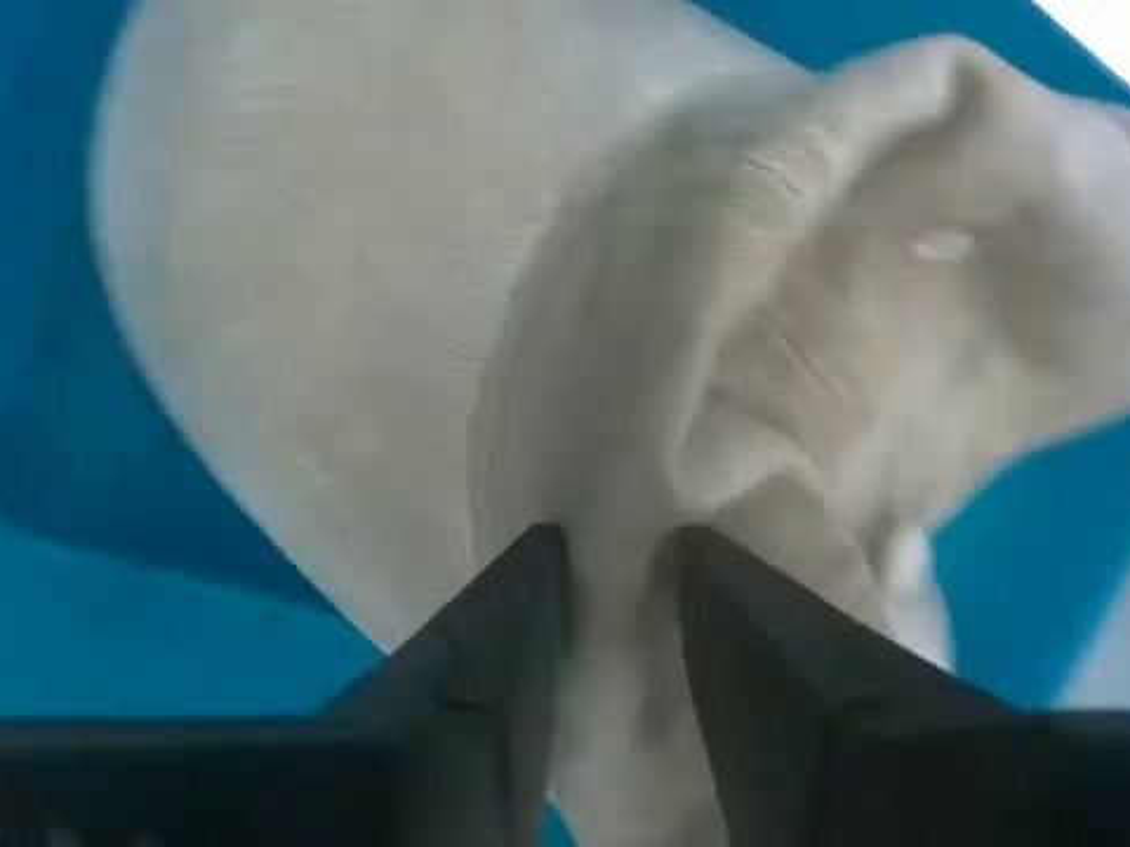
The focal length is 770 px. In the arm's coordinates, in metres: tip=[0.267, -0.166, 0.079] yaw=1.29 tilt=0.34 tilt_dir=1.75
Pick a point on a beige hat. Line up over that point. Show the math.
Beige hat: at (620, 530)
Spot straight below the gripper: (631, 557)
Gap right in the picture: about -0.004 m
Gap up in the picture: about 0.005 m
Picture right, in the arm's axes = (cos(yaw), sin(yaw)) = (cos(1.29), sin(1.29)) = (0.277, 0.961)
Picture up, in the arm's axes = (-sin(yaw), cos(yaw)) = (-0.961, 0.277)
Move = gap right * picture right + gap up * picture up = -0.004 * (0.277, 0.961) + 0.005 * (-0.961, 0.277) = (-0.006, -0.002) m
New position = tip + move = (0.267, -0.166) + (-0.006, -0.002) = (0.261, -0.168) m
Length of the move = sqrt((-0.006)^2 + (-0.002)^2) = 0.006 m
Lined up before the move (within 0.02 m)? 0.006 < 0.02, so yes
